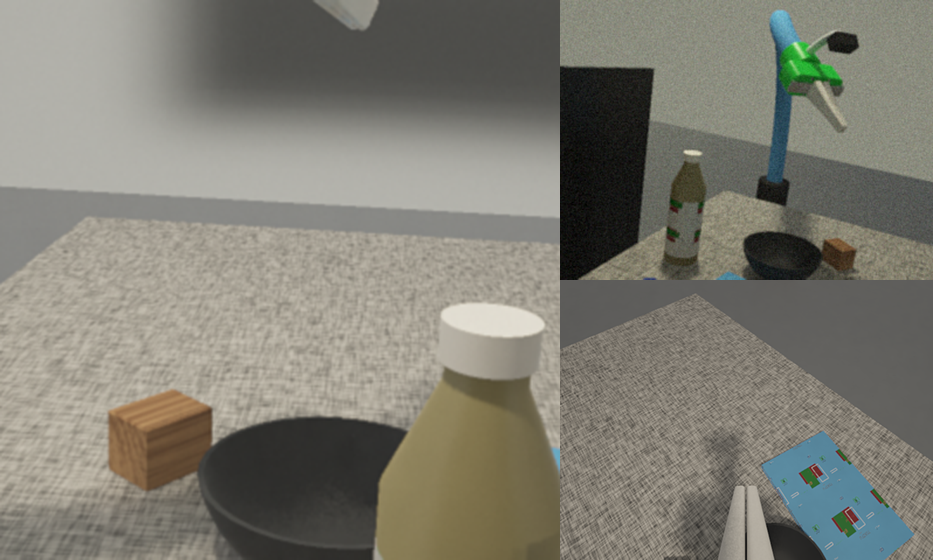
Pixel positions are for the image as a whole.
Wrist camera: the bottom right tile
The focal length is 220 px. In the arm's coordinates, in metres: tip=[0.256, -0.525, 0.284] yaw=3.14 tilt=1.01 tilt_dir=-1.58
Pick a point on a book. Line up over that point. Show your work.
Book: pixel (835, 502)
Spot straight below the gripper: (745, 540)
Offset right in the picture: about 0.146 m
Offset up in the picture: about 0.055 m
Picture right, in the arm's axes = (cos(yaw), sin(yaw)) = (cos(3.14), sin(3.14)) = (-1.000, 0.002)
Picture up, in the arm's axes = (-sin(yaw), cos(yaw)) = (-0.002, -1.000)
Move = offset right * picture right + offset up * picture up = 0.146 * (-1.000, 0.002) + 0.055 * (-0.002, -1.000) = (-0.146, -0.055) m
Target = tip + move = (0.256, -0.525) + (-0.146, -0.055) = (0.110, -0.580) m
Distance to move = sqrt((-0.146)^2 + (-0.055)^2) = 0.156 m
Already lined up (within 0.02 m)? 0.156 >= 0.02, so no
